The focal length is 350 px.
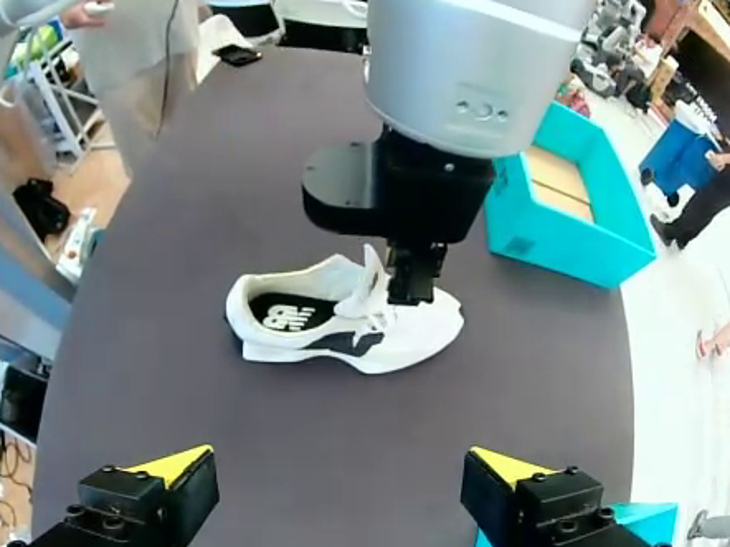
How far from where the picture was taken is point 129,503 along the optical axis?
0.052 meters

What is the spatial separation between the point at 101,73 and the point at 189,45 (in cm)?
25.6

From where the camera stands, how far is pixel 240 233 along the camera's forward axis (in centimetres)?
49.9

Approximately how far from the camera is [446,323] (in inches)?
16.48

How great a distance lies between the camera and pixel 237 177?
1.809 feet

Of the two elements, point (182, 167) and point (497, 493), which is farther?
point (182, 167)

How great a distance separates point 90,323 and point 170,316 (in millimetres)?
143

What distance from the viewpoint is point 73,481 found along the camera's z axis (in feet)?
0.922

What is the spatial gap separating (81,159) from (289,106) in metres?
1.730

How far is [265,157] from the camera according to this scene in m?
0.581

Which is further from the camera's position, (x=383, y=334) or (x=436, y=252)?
(x=383, y=334)

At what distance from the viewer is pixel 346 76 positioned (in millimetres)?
754

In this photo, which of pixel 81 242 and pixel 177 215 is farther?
pixel 81 242

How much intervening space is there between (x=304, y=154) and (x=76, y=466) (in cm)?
62.3

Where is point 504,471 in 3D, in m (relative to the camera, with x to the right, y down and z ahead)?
(0.042, 0.056, 0.084)

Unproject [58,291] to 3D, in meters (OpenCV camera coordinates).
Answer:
(-0.752, 0.009, 0.613)

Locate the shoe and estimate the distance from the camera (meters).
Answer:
(344, 319), 0.358 meters

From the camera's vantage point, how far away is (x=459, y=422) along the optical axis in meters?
0.417
